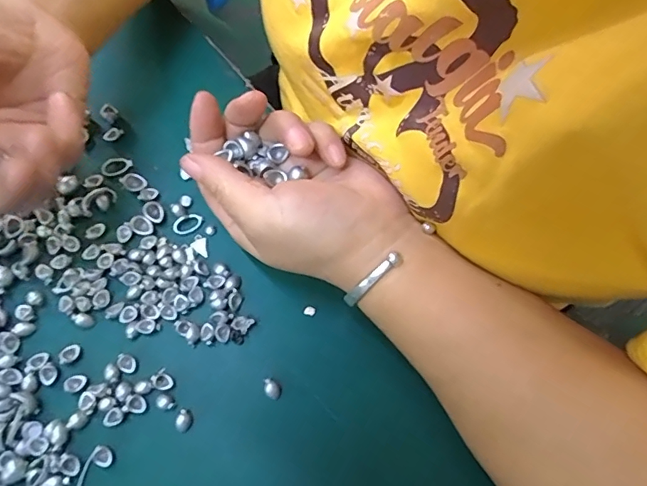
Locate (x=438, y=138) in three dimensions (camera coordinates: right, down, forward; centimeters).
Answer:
(4.8, -4.3, 19.3)

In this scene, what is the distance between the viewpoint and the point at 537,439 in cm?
18.8

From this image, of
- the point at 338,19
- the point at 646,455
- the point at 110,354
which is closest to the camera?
the point at 646,455

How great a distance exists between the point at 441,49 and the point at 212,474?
216 mm

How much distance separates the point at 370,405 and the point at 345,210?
0.097 meters

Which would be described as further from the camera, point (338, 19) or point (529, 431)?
point (338, 19)

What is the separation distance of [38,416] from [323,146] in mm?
192

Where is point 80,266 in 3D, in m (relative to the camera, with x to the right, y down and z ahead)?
(-0.133, 0.013, 0.255)

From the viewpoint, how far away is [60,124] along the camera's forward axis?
0.700ft

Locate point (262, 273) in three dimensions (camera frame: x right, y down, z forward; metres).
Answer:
(-0.034, 0.017, 0.259)

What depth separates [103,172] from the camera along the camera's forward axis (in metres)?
0.275

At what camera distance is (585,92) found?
0.427 feet

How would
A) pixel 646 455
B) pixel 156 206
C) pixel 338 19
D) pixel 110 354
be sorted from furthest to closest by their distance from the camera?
pixel 156 206
pixel 110 354
pixel 338 19
pixel 646 455

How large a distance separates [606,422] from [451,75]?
15.1cm

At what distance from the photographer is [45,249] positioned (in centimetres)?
25.5

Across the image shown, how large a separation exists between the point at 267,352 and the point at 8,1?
7.97 inches

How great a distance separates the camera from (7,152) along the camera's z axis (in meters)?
0.220

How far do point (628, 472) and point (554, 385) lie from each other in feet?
0.122

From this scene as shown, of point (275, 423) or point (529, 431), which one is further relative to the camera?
point (275, 423)

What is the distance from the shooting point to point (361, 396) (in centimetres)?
23.1

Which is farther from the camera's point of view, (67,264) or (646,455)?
(67,264)

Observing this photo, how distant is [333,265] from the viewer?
0.699 feet

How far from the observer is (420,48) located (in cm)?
19.1
